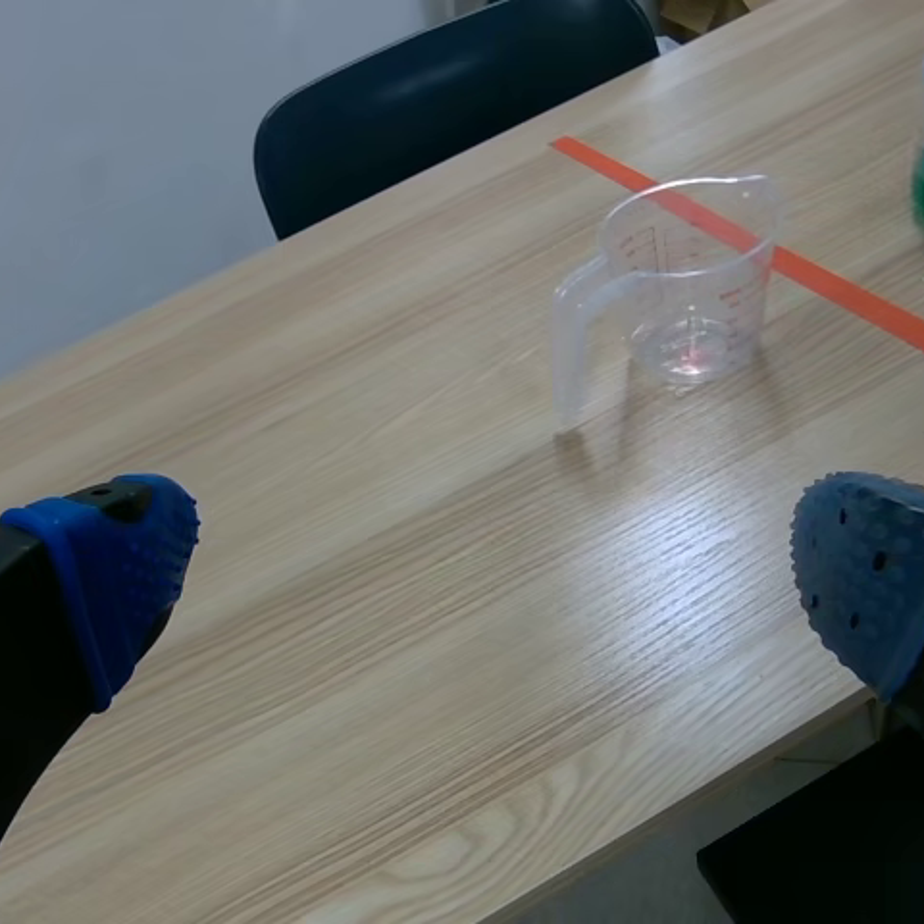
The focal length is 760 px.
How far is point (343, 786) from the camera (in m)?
0.325
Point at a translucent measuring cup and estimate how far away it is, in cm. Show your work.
Position in the image: (713, 287)
Endpoints: (553, 326), (772, 253)
Apparent span = √((772 − 553)² + (326 − 253)²) = 231 px
True span ≈ 11.2 cm
Distance from the camera = focal length × true span ÷ apparent span = 760 × 11.2 ÷ 231 = 36.8 cm
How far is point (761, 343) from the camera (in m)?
0.435
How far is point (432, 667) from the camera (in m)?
0.353
